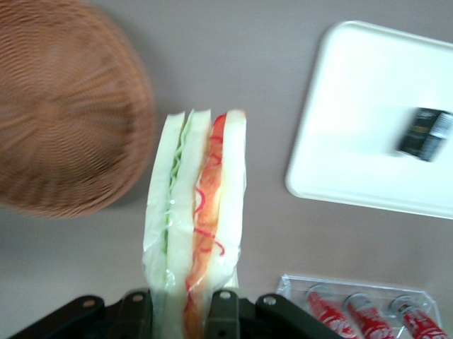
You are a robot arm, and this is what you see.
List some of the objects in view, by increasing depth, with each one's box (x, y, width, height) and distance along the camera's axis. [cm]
1. brown wicker basket: [0, 0, 155, 218], 38.2 cm
2. small black box: [398, 107, 55, 55], 39.9 cm
3. white tray: [286, 21, 167, 198], 40.6 cm
4. red soda can: [307, 284, 51, 55], 49.3 cm
5. red soda can: [390, 296, 60, 43], 51.0 cm
6. red soda can: [345, 293, 51, 46], 51.8 cm
7. clear plastic container: [277, 275, 165, 64], 53.5 cm

